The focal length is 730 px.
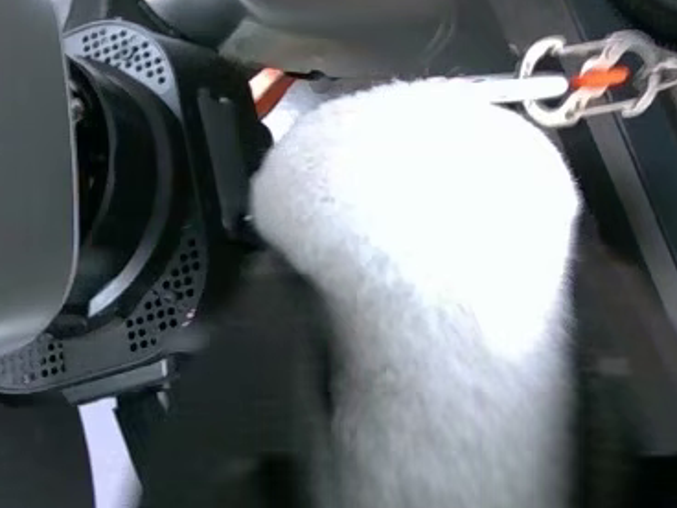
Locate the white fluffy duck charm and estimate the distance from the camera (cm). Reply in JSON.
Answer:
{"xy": [429, 278], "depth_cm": 7.3}

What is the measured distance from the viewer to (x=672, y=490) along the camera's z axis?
2.44 inches

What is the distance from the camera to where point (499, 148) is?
76 mm

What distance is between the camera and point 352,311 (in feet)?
0.24

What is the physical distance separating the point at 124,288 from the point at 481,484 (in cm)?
9.6

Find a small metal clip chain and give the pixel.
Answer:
(648, 89)

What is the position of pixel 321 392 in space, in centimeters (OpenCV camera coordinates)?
(-0.2, 1.3, 7.2)

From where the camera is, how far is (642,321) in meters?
0.07

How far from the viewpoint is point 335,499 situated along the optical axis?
0.07 meters

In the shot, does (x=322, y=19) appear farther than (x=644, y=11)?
Yes

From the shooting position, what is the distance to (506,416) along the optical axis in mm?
70

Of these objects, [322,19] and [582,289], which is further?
[322,19]

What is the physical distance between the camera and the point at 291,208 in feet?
0.26

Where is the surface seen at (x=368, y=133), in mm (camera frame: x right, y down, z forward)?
(3, -13, 78)

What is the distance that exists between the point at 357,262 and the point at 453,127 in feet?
0.06

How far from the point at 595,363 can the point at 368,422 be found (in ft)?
0.07

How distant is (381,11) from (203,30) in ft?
0.31

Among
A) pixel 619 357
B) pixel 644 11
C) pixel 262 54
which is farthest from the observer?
pixel 262 54

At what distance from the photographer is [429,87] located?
0.270 ft
